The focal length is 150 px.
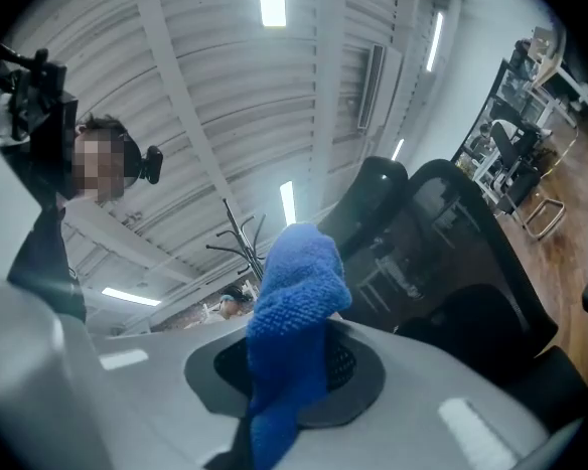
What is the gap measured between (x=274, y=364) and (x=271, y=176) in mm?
2560

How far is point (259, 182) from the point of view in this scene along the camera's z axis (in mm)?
2343

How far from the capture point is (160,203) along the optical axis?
157.6cm

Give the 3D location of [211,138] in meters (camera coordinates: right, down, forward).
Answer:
(-0.925, -1.115, 1.444)

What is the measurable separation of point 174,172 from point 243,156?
890 millimetres

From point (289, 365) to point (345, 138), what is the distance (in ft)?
10.580

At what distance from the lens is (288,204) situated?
2.241 metres

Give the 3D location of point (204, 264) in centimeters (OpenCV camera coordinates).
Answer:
(-197.8, 64.5, 304.2)

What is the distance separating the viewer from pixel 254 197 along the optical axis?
2.517 metres

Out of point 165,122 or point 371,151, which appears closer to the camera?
point 165,122

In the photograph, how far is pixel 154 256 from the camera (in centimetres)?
185.9

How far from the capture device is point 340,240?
0.479 m

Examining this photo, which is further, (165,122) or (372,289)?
(165,122)

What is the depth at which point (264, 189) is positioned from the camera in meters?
2.510

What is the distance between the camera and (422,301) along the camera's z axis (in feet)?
0.912

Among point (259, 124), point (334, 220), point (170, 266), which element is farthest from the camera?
point (170, 266)

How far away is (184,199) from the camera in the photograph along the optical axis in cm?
178.0

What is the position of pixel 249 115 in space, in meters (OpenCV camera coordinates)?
(-0.507, -1.401, 1.473)

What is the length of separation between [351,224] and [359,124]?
263.2 centimetres

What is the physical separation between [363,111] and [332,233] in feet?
8.659

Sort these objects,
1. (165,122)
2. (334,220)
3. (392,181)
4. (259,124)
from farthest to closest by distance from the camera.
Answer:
(259,124) > (165,122) > (334,220) > (392,181)

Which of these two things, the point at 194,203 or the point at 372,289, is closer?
the point at 372,289

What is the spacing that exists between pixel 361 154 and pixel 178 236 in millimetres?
3777
